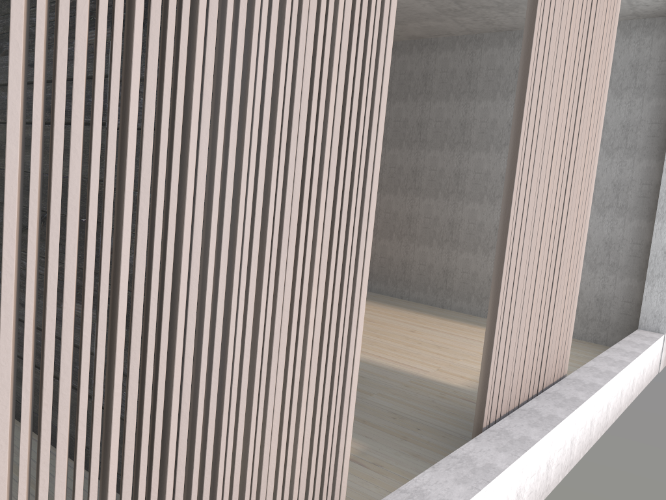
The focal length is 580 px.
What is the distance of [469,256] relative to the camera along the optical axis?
19.0ft

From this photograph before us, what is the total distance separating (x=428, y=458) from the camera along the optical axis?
100 inches

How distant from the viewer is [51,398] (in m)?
0.87

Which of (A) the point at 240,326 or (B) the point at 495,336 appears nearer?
(A) the point at 240,326

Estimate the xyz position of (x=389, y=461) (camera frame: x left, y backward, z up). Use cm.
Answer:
(-25, -249, -91)

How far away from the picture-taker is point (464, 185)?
5805 millimetres

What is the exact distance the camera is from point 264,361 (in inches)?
48.7

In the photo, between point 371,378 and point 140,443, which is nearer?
point 140,443

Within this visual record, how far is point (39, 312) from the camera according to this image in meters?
2.38

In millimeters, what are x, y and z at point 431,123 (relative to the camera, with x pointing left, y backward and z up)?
(-1027, -6014, 1319)

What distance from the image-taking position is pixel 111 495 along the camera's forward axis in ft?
3.22

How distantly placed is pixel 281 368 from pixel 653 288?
13.6 ft

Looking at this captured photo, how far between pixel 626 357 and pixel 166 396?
3352 millimetres

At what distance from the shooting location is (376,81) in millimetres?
1414

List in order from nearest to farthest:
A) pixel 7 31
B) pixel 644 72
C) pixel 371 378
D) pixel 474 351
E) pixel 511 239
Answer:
pixel 511 239 → pixel 7 31 → pixel 371 378 → pixel 474 351 → pixel 644 72

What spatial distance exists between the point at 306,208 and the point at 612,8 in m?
2.42

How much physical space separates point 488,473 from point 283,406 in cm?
94

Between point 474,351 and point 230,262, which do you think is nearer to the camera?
point 230,262

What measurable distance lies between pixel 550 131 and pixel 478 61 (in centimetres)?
357

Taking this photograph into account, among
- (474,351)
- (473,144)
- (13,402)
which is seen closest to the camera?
(13,402)

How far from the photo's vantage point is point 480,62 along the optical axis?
5.66 metres

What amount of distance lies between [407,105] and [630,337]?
3.25 meters

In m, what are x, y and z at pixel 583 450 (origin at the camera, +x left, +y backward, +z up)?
(-1.22, -2.82, -0.98)
